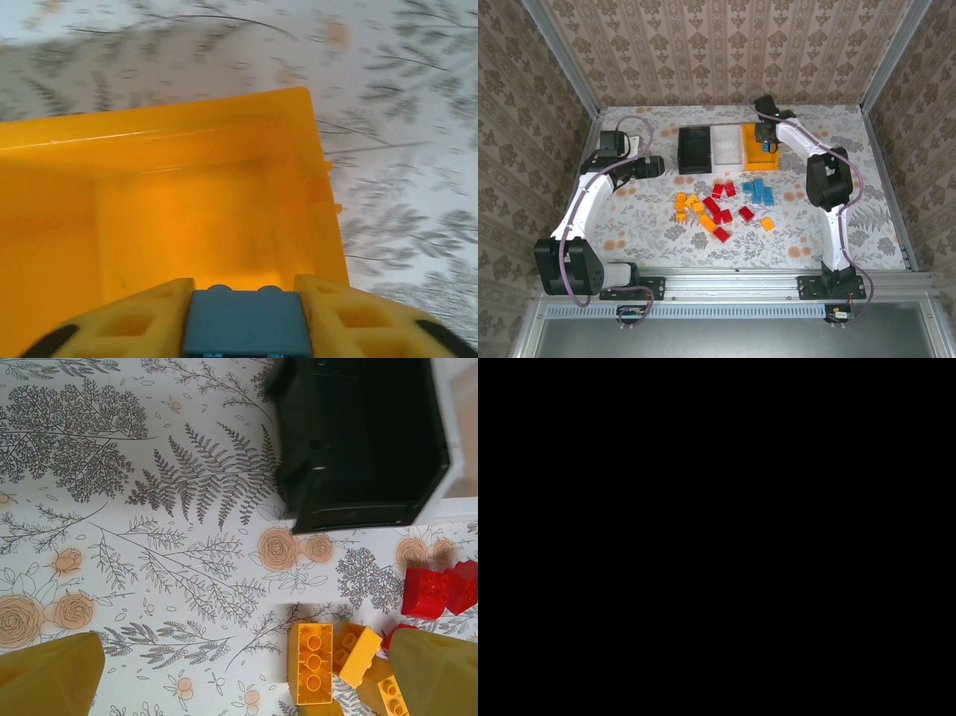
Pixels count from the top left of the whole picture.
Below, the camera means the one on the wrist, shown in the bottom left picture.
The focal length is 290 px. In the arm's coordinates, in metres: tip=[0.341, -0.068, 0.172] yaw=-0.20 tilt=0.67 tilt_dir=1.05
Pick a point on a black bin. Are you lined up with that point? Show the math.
Black bin: at (366, 441)
Where the gripper would land if lowered vertically: (200, 611)
Offset right in the image ~ 0.170 m
Offset up in the image ~ 0.168 m
Image right, in the arm's axes = (cos(yaw), sin(yaw)) = (cos(-0.20), sin(-0.20)) = (0.980, -0.199)
Image up, in the arm's axes = (-sin(yaw), cos(yaw)) = (0.199, 0.980)
Move = offset right * image right + offset up * image up = 0.170 * (0.980, -0.199) + 0.168 * (0.199, 0.980) = (0.200, 0.131) m
Goal = tip + move = (0.341, -0.068) + (0.200, 0.131) = (0.541, 0.063) m
Distance to move = sqrt(0.200**2 + 0.131**2) = 0.239 m
Lined up (within 0.02 m)? 0.239 >= 0.02, so no
